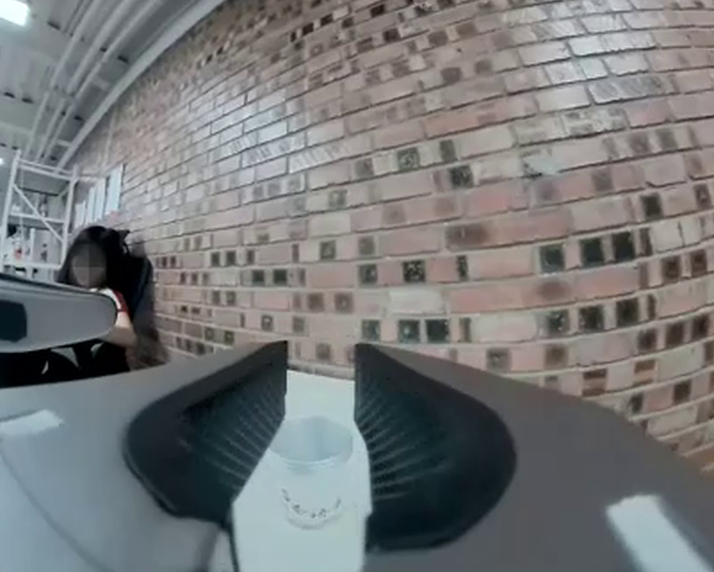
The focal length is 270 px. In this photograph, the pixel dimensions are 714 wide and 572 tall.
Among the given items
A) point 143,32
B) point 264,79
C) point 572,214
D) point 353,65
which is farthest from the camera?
point 143,32

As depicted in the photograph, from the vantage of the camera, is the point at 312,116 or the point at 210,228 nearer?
the point at 312,116

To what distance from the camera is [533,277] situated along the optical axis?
0.439 metres

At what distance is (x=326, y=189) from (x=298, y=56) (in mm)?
443

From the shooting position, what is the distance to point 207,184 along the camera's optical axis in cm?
74.4

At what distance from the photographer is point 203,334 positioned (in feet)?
2.561

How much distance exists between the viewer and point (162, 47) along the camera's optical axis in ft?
2.992

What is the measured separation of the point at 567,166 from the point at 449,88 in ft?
0.911

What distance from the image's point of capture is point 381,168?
0.522 metres

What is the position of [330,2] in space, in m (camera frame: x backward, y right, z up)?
(-0.516, -0.059, 0.828)

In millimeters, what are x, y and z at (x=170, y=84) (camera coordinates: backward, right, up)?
(-857, -896, 911)

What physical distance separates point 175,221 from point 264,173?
0.451 m

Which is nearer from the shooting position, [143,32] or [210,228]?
[210,228]

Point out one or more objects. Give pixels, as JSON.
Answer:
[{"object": "cup", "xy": [312, 467]}]

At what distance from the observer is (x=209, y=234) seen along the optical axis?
2.453 ft

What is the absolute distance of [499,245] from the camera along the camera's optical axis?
45.6 centimetres

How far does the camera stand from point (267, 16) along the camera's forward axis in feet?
1.999

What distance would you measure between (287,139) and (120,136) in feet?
4.657
